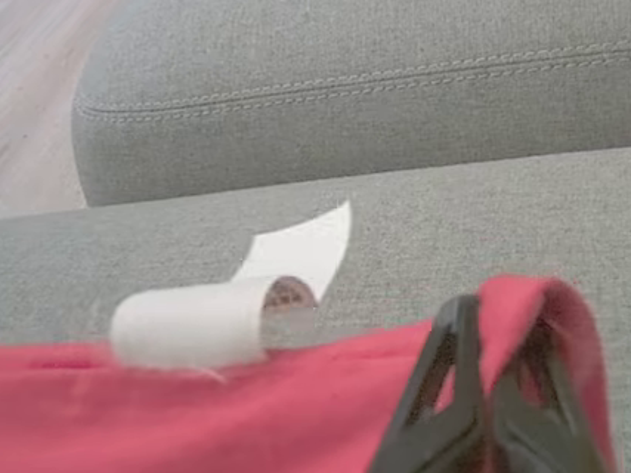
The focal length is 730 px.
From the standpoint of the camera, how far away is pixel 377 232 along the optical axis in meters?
0.262

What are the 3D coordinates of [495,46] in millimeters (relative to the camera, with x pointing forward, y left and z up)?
(367, -92, 98)

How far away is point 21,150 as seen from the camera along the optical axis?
1.194 metres

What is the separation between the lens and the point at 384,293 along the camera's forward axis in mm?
229

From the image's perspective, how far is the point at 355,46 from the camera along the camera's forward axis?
404 millimetres

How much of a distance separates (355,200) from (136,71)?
9.13 inches

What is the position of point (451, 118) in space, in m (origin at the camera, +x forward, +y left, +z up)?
(0.380, -0.071, 0.062)

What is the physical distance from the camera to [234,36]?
1.459ft

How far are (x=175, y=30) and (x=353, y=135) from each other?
5.52 inches

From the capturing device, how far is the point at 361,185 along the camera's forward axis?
301 millimetres

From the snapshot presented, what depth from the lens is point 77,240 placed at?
32.5 centimetres

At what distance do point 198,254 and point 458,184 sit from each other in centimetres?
10.1

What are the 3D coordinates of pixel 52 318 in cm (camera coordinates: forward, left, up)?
(28.0, 9.0, -2.9)

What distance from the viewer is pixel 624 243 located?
214mm

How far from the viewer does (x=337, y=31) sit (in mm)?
412

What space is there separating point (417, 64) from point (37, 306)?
0.702ft
